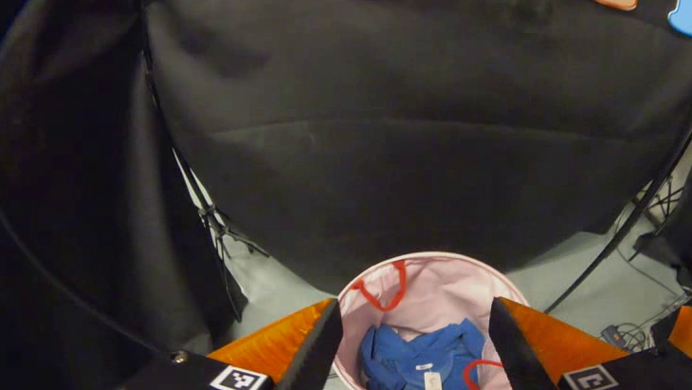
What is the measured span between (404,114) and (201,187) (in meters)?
0.601

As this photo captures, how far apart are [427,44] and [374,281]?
457 millimetres

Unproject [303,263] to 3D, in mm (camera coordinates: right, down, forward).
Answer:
(-123, 213, 821)

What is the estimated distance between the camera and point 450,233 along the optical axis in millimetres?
683

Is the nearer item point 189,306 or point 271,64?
point 271,64

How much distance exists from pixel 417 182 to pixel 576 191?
404 millimetres

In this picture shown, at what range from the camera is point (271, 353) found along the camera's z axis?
10.0 cm

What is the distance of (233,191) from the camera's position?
690 mm

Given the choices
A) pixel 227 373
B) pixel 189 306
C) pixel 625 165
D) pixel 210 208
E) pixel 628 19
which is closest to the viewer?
pixel 227 373

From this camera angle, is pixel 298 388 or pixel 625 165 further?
pixel 625 165

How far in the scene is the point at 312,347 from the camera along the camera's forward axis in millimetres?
106

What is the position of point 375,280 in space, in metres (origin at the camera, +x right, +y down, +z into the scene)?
(0.047, 0.168, 0.506)

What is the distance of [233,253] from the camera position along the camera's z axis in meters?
1.129

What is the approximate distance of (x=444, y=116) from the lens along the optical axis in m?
0.489

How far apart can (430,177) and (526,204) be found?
0.846ft

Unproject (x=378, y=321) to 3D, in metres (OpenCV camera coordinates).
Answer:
(0.057, 0.307, 0.599)

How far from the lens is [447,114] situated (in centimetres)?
48.6

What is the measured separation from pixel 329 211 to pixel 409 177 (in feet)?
0.647

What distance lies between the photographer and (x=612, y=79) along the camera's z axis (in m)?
0.370

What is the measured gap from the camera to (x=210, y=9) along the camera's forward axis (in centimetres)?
41.8

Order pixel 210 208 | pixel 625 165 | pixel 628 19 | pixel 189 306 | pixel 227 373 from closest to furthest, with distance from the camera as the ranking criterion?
pixel 227 373, pixel 628 19, pixel 625 165, pixel 189 306, pixel 210 208

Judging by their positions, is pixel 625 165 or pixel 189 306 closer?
pixel 625 165

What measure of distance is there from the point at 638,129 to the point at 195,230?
115.2cm
